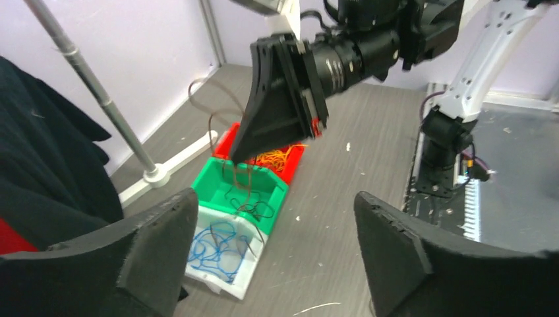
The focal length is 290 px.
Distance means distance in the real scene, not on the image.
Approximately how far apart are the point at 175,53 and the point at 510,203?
3.084 ft

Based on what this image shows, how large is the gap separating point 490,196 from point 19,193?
72.5 centimetres

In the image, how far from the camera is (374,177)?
63.8 centimetres

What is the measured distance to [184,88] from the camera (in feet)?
3.112

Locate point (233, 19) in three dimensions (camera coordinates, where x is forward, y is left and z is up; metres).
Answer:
(0.941, 0.151, 0.467)

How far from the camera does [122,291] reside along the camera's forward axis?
0.257 feet

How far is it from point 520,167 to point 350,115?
0.394 metres

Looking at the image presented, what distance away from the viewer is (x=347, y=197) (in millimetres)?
611

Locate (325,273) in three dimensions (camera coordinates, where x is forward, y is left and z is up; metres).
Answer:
(0.511, -0.083, -0.204)

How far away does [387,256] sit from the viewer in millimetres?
103

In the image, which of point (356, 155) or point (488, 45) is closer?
point (488, 45)

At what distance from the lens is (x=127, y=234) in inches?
3.35

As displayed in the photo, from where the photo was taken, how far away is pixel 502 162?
2.026ft

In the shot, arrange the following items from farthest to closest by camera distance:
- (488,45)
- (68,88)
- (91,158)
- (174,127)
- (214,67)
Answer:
(214,67) > (174,127) > (68,88) > (91,158) > (488,45)

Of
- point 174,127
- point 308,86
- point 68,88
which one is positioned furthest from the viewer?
point 174,127

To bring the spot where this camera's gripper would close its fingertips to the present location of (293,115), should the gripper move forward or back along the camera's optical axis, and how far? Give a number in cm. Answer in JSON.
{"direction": "forward", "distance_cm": 12.4}

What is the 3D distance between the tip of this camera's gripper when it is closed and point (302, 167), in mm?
537

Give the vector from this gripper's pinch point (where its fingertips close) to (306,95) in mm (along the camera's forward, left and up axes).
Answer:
(108, -27, 76)

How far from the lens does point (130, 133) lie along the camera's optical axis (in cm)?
57.5

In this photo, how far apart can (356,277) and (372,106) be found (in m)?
0.483

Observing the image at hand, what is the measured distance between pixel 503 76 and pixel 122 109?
101.1 centimetres

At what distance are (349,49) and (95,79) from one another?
1.414 feet

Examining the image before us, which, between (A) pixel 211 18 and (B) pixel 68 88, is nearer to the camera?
(B) pixel 68 88

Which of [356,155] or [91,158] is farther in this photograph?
[356,155]

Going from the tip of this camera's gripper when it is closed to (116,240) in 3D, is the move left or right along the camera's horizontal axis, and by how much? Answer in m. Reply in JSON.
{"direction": "left", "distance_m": 0.043}

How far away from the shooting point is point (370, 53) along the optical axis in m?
0.273

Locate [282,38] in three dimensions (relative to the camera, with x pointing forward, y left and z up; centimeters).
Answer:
(24.1, -0.3, 10.3)
